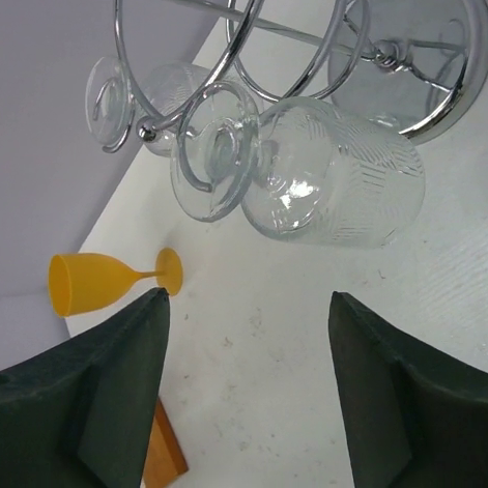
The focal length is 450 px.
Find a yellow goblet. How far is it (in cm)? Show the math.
Pixel: (90, 280)
Opposite edges: (48, 288), (181, 262)
Apparent span = sqrt((181 - 48)**2 + (288 - 262)**2) = 136 px
Physical span ~ 18.5 cm
Distance = focal length * physical span / apparent span = 450 * 18.5 / 136 = 61.2 cm
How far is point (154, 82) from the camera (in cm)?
29.1
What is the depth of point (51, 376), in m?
0.074
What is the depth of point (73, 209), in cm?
81.9
